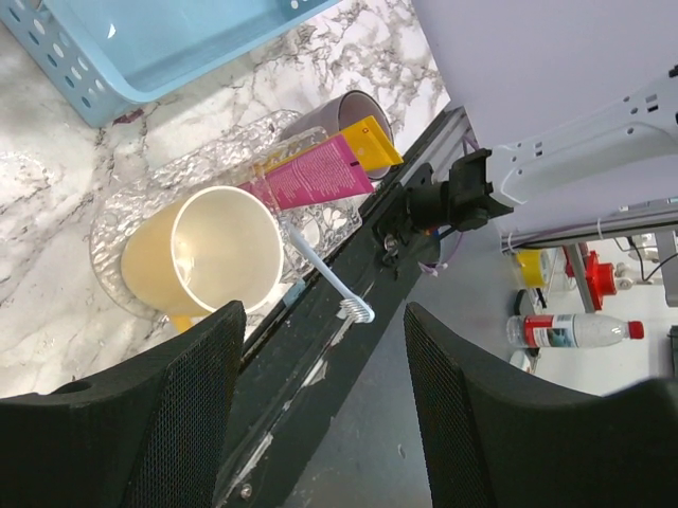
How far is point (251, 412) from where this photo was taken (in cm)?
37.6

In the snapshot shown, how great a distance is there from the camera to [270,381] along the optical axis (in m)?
0.396

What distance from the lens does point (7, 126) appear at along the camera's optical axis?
0.263 m

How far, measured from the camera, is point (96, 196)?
11.73 inches

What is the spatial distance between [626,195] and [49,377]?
0.867 meters

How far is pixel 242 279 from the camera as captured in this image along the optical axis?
297 mm

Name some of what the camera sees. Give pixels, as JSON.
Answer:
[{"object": "clear tray", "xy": [122, 206]}]

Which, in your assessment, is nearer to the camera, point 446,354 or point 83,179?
point 446,354

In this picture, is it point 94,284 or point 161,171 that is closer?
point 94,284

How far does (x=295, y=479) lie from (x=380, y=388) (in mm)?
158

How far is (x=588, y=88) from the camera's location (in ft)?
2.221

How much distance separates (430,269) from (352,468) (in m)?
0.307

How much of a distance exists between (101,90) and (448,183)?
1.413 ft

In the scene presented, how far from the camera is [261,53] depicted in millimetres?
433

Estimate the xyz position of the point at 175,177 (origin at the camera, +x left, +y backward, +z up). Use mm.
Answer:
(140, -345, 68)

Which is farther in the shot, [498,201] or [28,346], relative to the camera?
[498,201]

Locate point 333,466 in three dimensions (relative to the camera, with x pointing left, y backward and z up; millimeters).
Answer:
(10, -441, -221)

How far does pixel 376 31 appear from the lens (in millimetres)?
610
